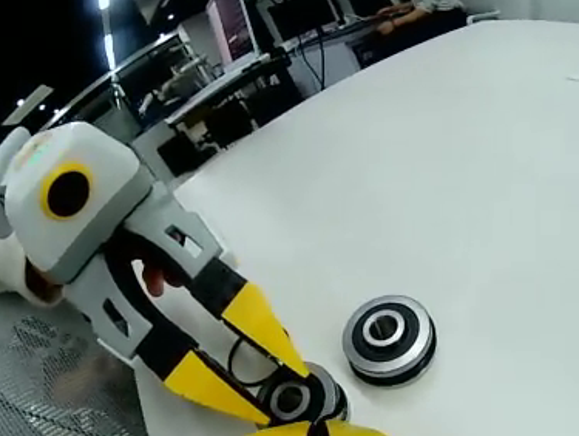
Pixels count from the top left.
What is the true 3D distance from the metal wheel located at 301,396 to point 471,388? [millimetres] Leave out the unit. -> 74
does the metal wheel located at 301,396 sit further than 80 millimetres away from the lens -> Yes
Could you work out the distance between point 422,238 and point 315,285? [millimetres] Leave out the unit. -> 74
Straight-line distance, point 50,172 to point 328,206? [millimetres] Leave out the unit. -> 213
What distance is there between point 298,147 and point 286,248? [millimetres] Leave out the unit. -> 207
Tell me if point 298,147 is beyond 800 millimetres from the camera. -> No
